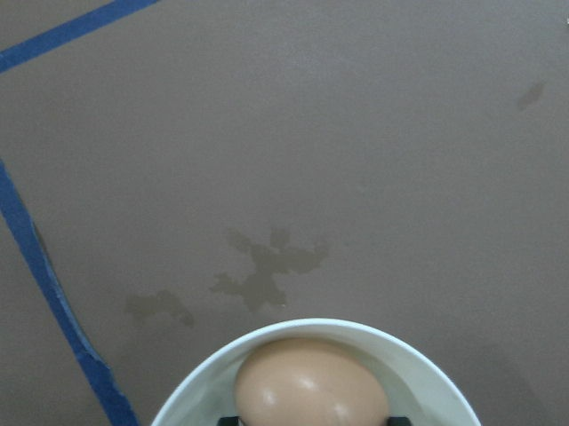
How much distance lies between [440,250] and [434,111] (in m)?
0.07

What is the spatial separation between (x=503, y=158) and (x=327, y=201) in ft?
0.31

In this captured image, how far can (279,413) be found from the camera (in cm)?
14.3

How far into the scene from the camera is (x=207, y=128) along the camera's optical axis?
19.9 centimetres

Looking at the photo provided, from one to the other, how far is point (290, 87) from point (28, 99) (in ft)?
0.41

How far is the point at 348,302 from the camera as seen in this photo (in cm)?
19.1

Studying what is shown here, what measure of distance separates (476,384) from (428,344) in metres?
0.03

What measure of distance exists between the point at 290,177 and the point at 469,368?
0.12m

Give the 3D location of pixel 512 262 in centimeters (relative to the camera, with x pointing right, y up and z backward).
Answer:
(11.1, -2.3, -20.2)

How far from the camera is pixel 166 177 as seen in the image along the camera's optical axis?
0.19 metres

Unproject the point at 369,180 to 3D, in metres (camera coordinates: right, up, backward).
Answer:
(0.041, 0.017, -0.202)

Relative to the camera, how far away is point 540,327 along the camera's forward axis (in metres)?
0.20

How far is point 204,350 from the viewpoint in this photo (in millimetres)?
181

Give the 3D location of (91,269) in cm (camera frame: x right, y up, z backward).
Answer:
(-8.5, -2.4, -18.2)

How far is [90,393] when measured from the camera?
0.568 feet

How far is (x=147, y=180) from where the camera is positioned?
19.2 centimetres

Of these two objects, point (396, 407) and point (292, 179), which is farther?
point (292, 179)

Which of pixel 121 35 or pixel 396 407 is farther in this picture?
pixel 121 35

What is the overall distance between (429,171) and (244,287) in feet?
0.35

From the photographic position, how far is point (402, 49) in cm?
21.7
